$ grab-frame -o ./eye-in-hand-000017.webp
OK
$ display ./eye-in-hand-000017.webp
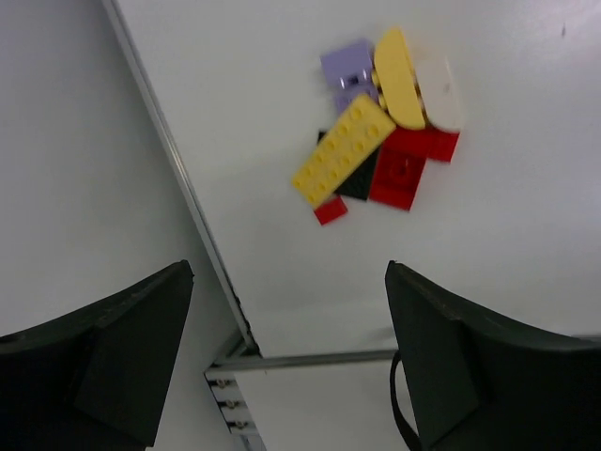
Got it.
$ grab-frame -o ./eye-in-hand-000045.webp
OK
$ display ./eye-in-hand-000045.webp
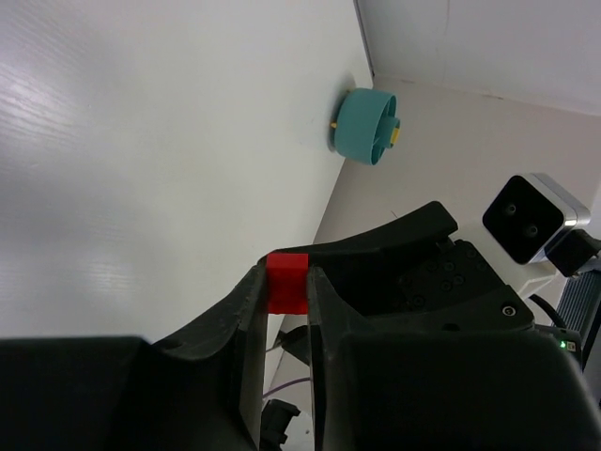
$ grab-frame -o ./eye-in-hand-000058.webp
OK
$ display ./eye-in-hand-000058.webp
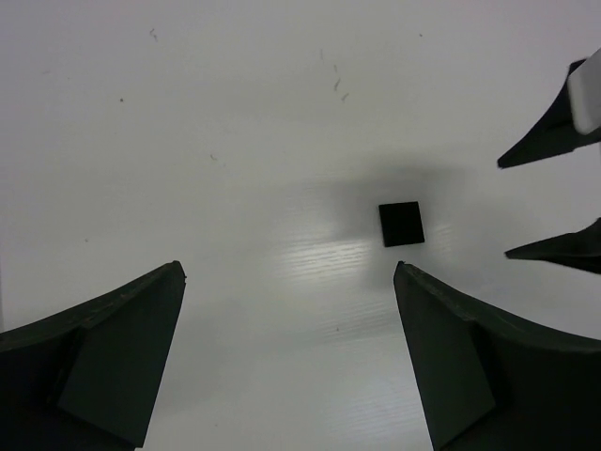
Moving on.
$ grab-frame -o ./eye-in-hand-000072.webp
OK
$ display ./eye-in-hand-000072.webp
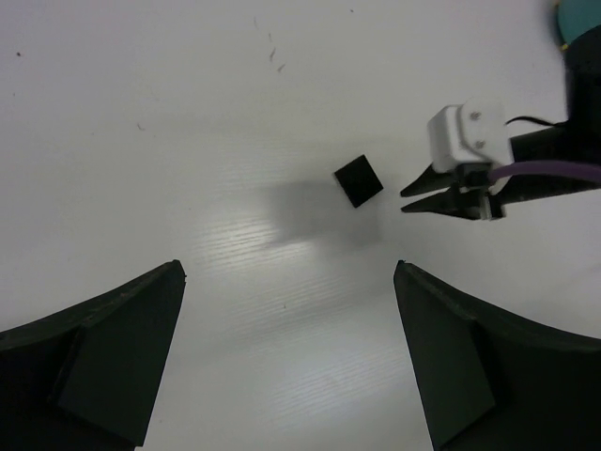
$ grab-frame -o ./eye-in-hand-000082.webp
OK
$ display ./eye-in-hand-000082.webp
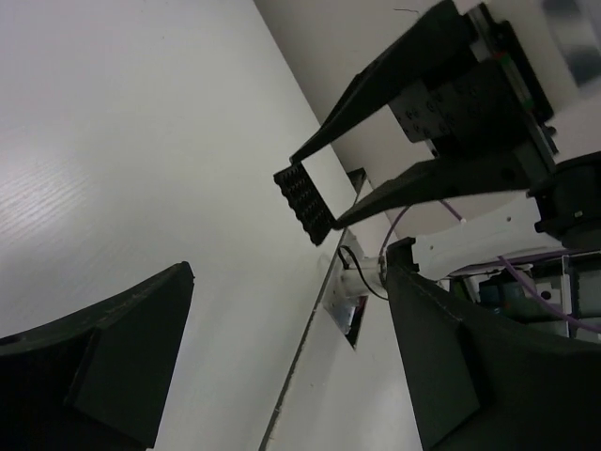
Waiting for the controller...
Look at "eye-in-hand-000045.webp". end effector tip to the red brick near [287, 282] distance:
0.009 m
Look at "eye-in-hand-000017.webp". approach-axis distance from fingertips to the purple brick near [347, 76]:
0.148 m
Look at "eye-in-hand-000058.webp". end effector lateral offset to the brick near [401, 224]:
Right: 0.118 m
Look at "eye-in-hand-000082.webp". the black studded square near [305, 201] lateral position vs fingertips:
Right: 0.008 m
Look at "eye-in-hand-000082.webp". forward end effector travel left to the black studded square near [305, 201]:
0.073 m
